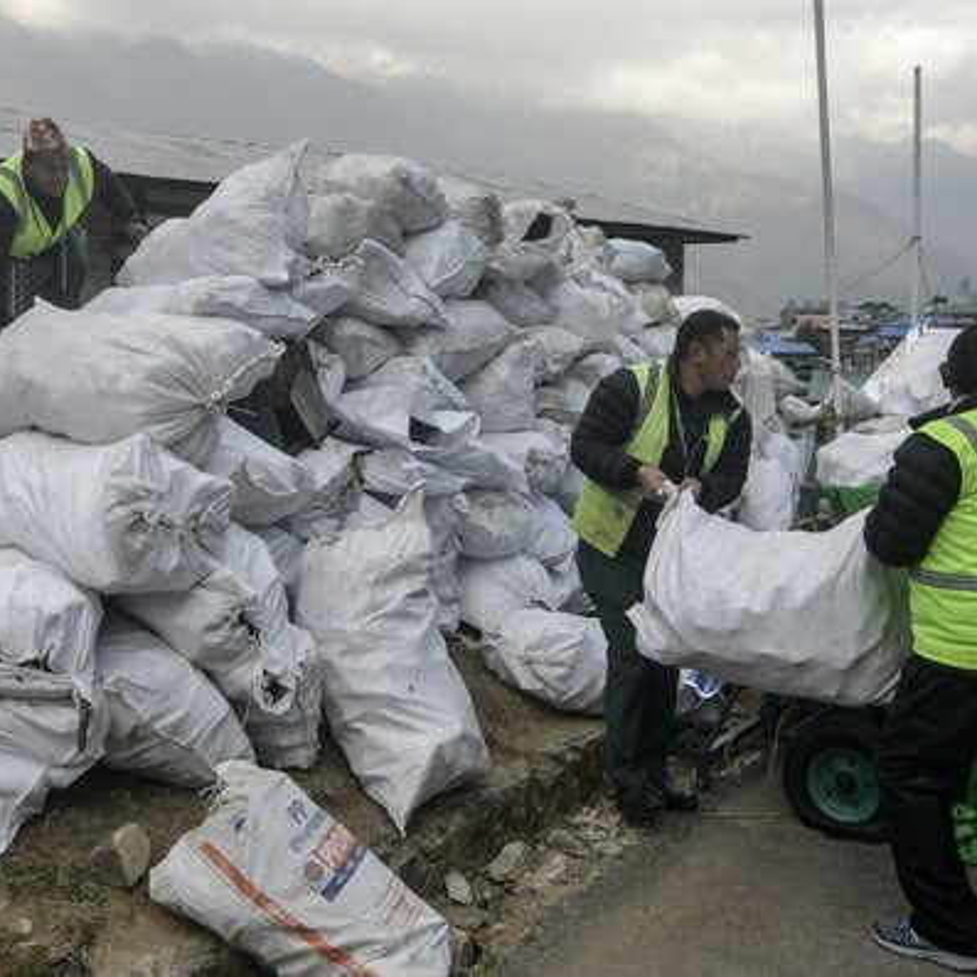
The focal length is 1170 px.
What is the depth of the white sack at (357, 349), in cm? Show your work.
Endpoints: (333, 315), (376, 370)
Real size ≈ 28.3 cm
Apparent size = √((376 − 333)² + (370 − 315)²) = 70 px
Depth = focal length × real size ÷ apparent size = 1170 × 28.3 ÷ 70 = 473.0 cm
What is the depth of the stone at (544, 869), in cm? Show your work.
Endpoints: (522, 890), (565, 854)
Real size ≈ 17.1 cm
Apparent size = √((565 − 522)² + (890 − 854)²) = 56 px
Depth = focal length × real size ÷ apparent size = 1170 × 17.1 ÷ 56 = 357.3 cm
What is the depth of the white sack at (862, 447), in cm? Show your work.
Endpoints: (817, 483), (907, 421)
Real size ≈ 38.9 cm
Apparent size = √((907 − 817)² + (483 − 421)²) = 109 px
Depth = focal length × real size ÷ apparent size = 1170 × 38.9 ÷ 109 = 417.6 cm
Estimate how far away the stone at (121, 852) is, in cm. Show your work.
Endpoints: (126, 823), (126, 890)
Real size ≈ 15.9 cm
Apparent size = 890 − 823 = 67 px
Depth = focal length × real size ÷ apparent size = 1170 × 15.9 ÷ 67 = 277.7 cm
